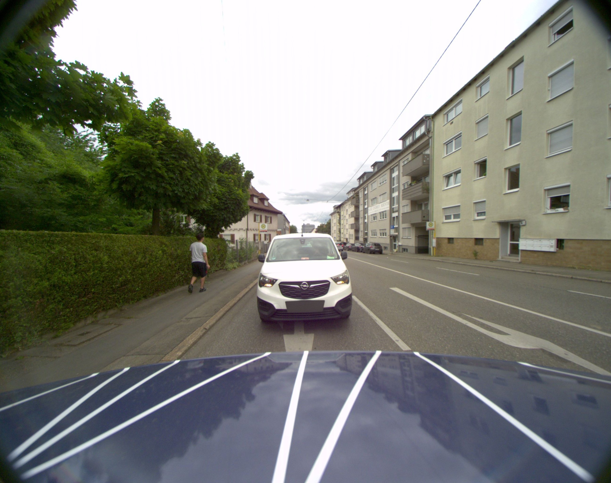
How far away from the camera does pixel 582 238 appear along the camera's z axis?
388 inches

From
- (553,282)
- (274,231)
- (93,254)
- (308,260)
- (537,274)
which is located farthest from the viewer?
(274,231)

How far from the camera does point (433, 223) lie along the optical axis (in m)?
19.9

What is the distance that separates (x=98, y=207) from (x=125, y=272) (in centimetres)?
701

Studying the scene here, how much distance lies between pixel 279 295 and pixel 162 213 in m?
4.45

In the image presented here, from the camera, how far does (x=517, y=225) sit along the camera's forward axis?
13223mm

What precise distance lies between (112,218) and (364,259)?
16.4m

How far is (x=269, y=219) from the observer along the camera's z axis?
35.2 metres

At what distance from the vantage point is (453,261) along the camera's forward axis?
1616cm

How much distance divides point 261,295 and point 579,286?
35.9ft

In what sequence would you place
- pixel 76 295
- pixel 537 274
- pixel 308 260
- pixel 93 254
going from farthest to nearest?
pixel 537 274 > pixel 308 260 > pixel 93 254 > pixel 76 295

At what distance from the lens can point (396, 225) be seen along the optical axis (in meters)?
29.4

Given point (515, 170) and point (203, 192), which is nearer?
point (203, 192)

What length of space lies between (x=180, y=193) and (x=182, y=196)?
0.61 feet

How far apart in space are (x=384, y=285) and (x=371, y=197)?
33954mm

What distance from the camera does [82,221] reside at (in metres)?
7.89

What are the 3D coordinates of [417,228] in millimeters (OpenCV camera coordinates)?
(12477, -1751, 24126)

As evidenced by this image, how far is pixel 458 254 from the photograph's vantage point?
1775cm

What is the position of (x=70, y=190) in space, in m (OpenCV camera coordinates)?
(-8.73, -1.96, 7.94)

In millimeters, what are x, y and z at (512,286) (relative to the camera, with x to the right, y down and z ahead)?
(7037, 1466, 7340)

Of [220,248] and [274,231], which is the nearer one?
[220,248]

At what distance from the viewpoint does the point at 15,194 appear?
21.8 ft

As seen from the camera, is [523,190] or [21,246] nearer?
[21,246]
